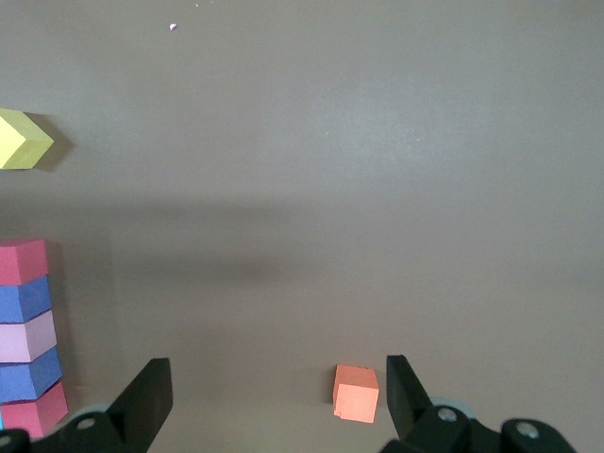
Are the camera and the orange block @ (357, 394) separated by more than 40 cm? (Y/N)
Y

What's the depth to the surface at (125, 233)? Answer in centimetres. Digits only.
58.0

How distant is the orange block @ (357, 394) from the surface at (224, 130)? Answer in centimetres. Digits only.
44.8

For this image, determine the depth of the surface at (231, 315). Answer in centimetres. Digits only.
59.9

